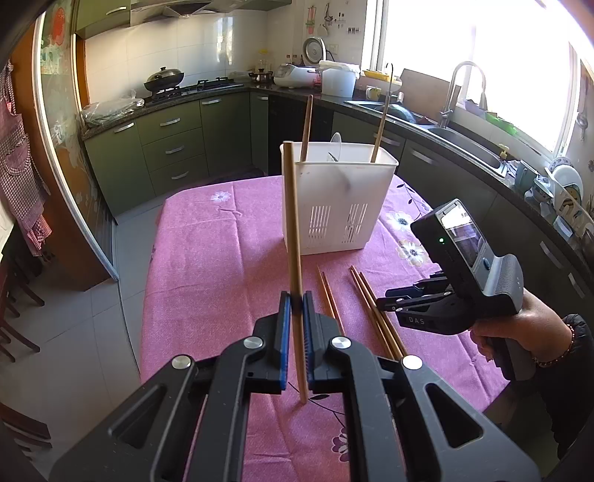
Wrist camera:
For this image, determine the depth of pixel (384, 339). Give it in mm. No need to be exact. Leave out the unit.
254
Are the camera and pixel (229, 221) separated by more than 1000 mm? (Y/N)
N
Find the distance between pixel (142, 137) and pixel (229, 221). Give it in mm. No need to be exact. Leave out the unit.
1381
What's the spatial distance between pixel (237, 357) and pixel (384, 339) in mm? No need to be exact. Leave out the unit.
242
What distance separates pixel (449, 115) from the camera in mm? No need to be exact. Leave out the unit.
846
